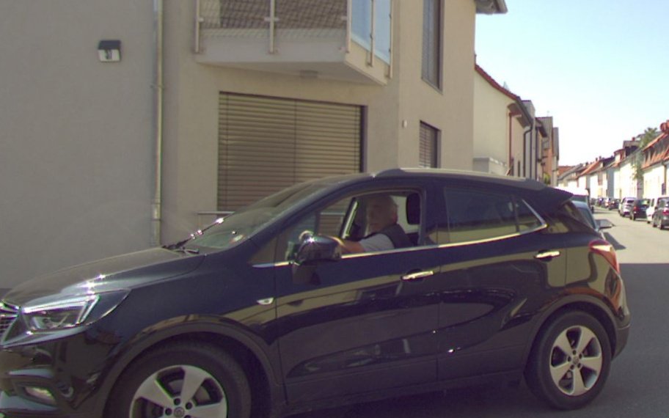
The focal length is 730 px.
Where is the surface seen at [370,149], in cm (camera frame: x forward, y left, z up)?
(954, -49, 75)

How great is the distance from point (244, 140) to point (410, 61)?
289 centimetres

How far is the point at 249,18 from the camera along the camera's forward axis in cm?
885

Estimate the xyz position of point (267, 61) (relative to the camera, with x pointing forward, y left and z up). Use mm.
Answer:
(8176, 696, 1555)

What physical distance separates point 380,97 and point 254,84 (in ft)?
5.59

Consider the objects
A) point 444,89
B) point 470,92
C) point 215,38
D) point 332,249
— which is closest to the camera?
point 332,249

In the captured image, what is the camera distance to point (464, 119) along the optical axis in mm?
15640

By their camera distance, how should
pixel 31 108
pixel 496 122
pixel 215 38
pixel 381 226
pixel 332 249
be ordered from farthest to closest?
pixel 496 122, pixel 31 108, pixel 215 38, pixel 381 226, pixel 332 249

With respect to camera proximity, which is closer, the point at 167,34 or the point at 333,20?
the point at 167,34

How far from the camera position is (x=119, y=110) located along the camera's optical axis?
8595 mm

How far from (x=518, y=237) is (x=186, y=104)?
178 inches

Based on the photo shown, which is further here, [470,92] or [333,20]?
[470,92]

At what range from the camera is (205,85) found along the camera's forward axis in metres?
8.47

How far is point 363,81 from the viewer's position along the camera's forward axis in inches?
362

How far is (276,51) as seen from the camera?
822 centimetres

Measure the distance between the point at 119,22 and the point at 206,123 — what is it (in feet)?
4.62

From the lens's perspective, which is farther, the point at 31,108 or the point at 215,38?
the point at 31,108

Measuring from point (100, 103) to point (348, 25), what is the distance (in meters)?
3.04

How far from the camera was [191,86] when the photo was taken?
27.5 ft

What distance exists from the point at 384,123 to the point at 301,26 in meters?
1.59

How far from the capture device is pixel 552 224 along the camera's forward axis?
193 inches

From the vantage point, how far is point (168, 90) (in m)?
8.37

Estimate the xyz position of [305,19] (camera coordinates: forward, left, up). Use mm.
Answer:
(9110, 333, 2264)
